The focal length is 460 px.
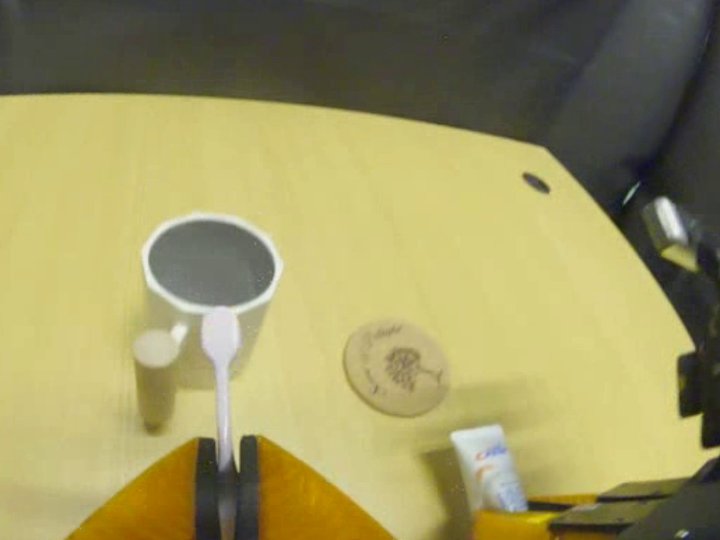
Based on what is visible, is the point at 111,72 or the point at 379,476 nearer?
the point at 379,476

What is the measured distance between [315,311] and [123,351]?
16.6 cm

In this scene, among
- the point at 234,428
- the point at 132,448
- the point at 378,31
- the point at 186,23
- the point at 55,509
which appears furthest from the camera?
the point at 378,31

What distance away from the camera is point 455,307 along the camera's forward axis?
445mm

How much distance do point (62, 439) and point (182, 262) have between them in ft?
0.545

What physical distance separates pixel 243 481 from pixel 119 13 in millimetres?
669

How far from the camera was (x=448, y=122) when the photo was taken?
2.494 ft

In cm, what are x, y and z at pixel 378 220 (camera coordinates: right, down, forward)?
(2.2, -6.3, 50.7)

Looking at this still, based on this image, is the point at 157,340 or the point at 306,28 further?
the point at 306,28

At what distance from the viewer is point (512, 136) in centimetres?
81.2

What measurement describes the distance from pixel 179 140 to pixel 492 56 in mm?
540

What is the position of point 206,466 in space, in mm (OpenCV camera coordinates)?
(-41, 67, 115)

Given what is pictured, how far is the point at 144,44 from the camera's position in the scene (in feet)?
1.709

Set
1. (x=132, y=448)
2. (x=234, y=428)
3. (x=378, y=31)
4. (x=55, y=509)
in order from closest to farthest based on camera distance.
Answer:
(x=55, y=509) < (x=132, y=448) < (x=234, y=428) < (x=378, y=31)

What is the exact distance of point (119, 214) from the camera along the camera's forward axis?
0.391 meters

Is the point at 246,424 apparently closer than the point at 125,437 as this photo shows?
No

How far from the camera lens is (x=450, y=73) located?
0.680 meters

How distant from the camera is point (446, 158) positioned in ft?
2.225

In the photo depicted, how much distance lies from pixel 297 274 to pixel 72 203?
9.73 inches

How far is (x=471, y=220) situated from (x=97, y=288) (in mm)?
448

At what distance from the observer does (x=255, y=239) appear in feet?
0.929

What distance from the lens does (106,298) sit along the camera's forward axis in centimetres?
32.1

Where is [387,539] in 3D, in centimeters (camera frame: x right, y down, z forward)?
(1.2, 6.9, 8.7)
